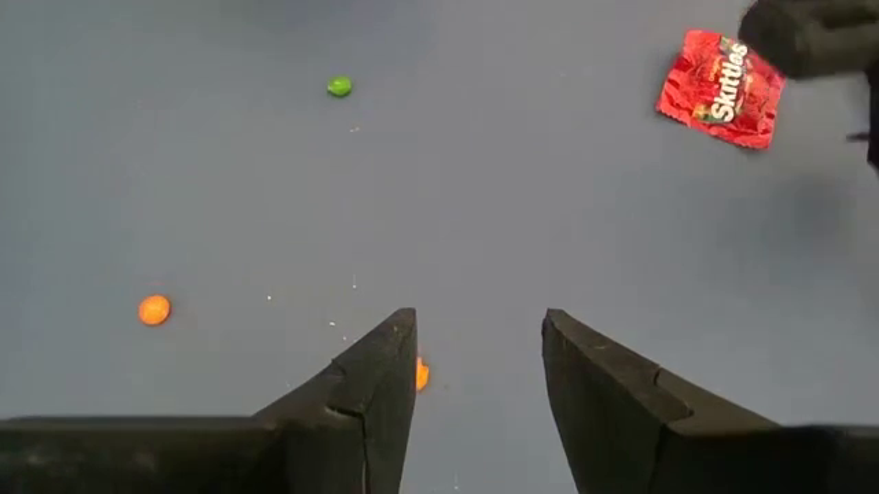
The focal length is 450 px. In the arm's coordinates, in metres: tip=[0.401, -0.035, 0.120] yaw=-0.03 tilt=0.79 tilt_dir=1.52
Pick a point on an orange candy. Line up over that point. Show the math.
Orange candy: at (154, 310)
Going straight down, the gripper lands at: (457, 388)
Offset right in the picture ~ -0.153 m
Offset up in the picture ~ 0.034 m
Picture right, in the arm's axes = (cos(yaw), sin(yaw)) = (cos(-0.03), sin(-0.03)) = (1.000, -0.030)
Picture up, in the arm's axes = (-sin(yaw), cos(yaw)) = (0.030, 1.000)
Move = offset right * picture right + offset up * picture up = -0.153 * (1.000, -0.030) + 0.034 * (0.030, 1.000) = (-0.152, 0.039) m
New position = tip + move = (0.401, -0.035) + (-0.152, 0.039) = (0.249, 0.004) m
Length of the move = sqrt((-0.152)**2 + 0.039**2) = 0.157 m
Lined up before the move (within 0.02 m)? 0.157 >= 0.02, so no
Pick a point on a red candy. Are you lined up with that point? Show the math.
Red candy: at (721, 89)
Going straight down, the gripper lands at: (457, 388)
Offset right in the picture ~ 0.175 m
Offset up in the picture ~ 0.188 m
Picture right, in the arm's axes = (cos(yaw), sin(yaw)) = (cos(-0.03), sin(-0.03)) = (1.000, -0.030)
Picture up, in the arm's axes = (-sin(yaw), cos(yaw)) = (0.030, 1.000)
Move = offset right * picture right + offset up * picture up = 0.175 * (1.000, -0.030) + 0.188 * (0.030, 1.000) = (0.181, 0.183) m
New position = tip + move = (0.401, -0.035) + (0.181, 0.183) = (0.582, 0.148) m
Length of the move = sqrt(0.181**2 + 0.183**2) = 0.257 m
Lined up (within 0.02 m)? 0.257 >= 0.02, so no
